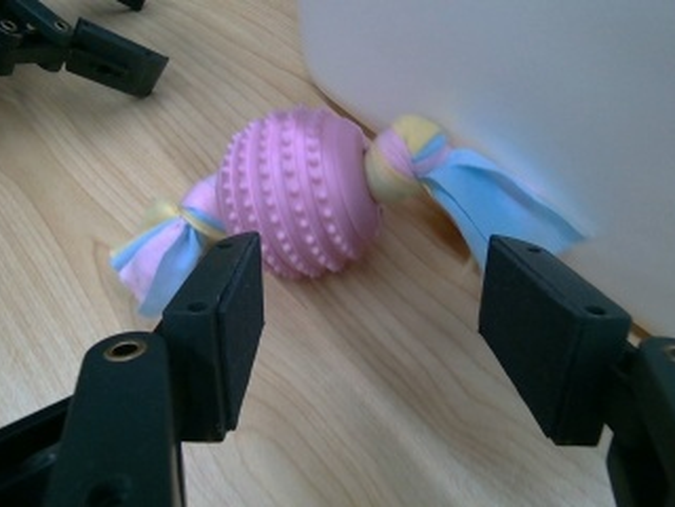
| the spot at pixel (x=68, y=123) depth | 22 cm |
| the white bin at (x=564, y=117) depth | 12 cm |
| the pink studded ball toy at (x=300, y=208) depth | 13 cm |
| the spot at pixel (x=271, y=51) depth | 25 cm |
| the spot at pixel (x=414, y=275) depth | 18 cm |
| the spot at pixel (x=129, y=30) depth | 26 cm |
